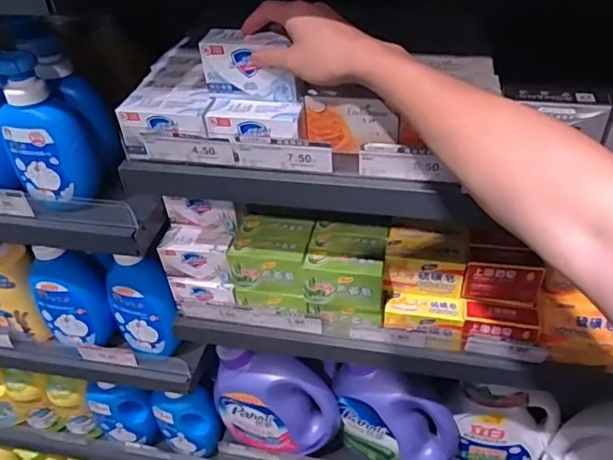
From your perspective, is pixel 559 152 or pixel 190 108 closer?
pixel 559 152

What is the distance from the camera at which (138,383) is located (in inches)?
36.69

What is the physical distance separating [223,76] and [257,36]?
0.053 metres

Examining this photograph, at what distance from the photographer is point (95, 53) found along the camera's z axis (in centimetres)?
84.2

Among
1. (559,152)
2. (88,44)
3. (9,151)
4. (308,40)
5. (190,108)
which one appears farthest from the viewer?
(88,44)

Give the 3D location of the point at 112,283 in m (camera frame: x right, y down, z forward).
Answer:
(-0.298, 0.083, 0.813)

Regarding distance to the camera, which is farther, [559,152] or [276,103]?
[276,103]

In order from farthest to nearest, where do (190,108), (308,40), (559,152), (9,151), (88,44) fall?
(88,44)
(9,151)
(190,108)
(308,40)
(559,152)

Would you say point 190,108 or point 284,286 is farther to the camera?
point 284,286

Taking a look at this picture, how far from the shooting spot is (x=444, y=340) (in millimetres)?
685

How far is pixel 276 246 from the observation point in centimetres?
68.8

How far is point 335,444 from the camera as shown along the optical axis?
0.984 metres

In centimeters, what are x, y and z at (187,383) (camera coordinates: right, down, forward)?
(-19.6, 25.3, 87.2)

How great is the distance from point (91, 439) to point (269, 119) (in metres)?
0.919

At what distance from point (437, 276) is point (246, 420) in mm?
476

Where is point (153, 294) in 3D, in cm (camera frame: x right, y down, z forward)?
(-23.5, 9.9, 81.3)

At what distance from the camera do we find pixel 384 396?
0.835m

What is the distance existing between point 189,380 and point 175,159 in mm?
437

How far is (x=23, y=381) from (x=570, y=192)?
1.076m

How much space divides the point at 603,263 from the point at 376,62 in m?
0.229

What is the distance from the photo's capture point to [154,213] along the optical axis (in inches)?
28.28

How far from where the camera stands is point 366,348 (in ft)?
2.368

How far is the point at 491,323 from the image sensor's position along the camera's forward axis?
2.128ft
